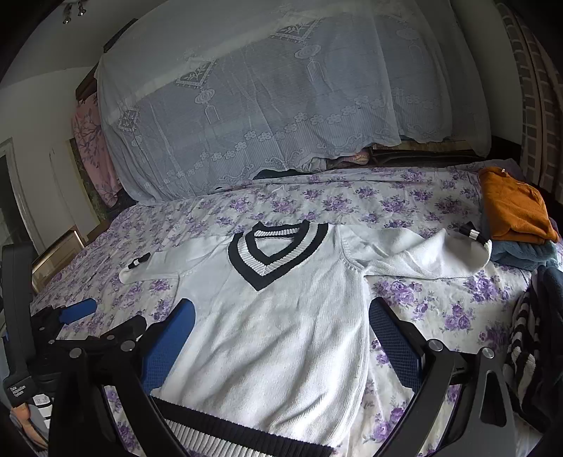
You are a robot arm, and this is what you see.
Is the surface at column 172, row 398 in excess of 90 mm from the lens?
yes

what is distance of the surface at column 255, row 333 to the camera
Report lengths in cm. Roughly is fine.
28 cm

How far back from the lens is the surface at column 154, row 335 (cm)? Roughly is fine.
8 cm

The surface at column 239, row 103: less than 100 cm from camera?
yes

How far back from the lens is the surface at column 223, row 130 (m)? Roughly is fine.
0.78 m

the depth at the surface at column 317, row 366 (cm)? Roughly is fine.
21 cm

